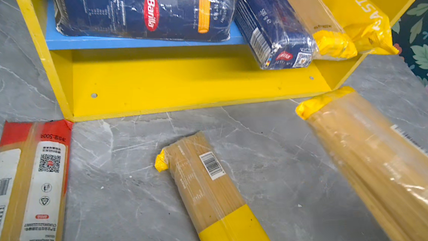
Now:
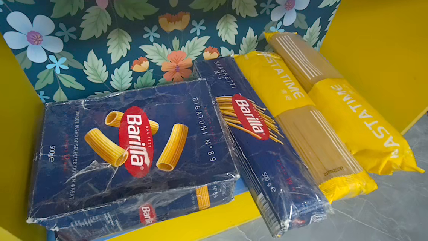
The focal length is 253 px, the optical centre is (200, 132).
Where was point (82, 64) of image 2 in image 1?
out of view
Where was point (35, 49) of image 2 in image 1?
out of view
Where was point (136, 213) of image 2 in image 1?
[141, 3]
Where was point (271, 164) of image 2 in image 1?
[270, 4]
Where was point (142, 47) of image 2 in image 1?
out of view
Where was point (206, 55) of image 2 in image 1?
out of view
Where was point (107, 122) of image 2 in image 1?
out of view
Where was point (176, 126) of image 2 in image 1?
out of view
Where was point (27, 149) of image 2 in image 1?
out of view
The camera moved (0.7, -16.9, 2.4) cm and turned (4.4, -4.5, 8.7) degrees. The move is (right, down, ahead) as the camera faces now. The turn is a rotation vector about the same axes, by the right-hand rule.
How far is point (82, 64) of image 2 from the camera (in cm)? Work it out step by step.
In image 1: out of view, so can't triangulate
Depth ~ 50.2 cm
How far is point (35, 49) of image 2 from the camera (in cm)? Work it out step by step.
In image 1: out of view, so can't triangulate
Depth ~ 45.7 cm
